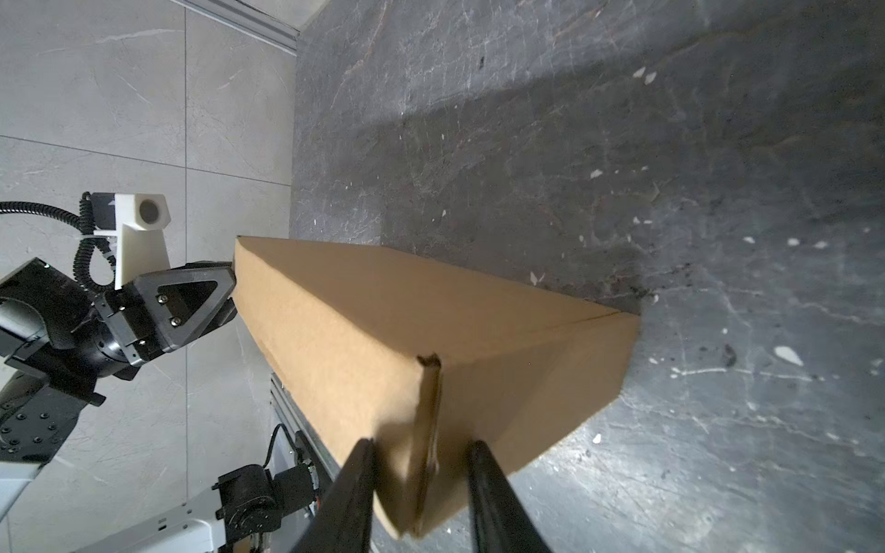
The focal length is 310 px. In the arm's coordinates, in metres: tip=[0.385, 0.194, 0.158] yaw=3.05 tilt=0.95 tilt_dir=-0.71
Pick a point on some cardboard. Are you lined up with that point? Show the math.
Cardboard: at (419, 354)
Where the gripper would land if lowered vertically: (428, 454)
Gap right in the image ≈ 0.008 m, ignoring height (the point only appears left of the landing spot because of the viewpoint)
Gap up in the image ≈ 0.032 m
Image right, in the arm's axes = (cos(yaw), sin(yaw)) = (cos(3.05), sin(3.05)) = (-0.996, 0.091)
Image up, in the arm's axes = (-sin(yaw), cos(yaw)) = (-0.091, -0.996)
Move = gap right * image right + gap up * image up = 0.008 * (-0.996, 0.091) + 0.032 * (-0.091, -0.996) = (-0.011, -0.031) m
New position = tip + move = (0.385, 0.194) + (-0.011, -0.031) = (0.374, 0.163) m
Distance to move = sqrt((-0.011)^2 + (-0.031)^2) = 0.033 m
Lined up (within 0.02 m)? 0.033 >= 0.02, so no
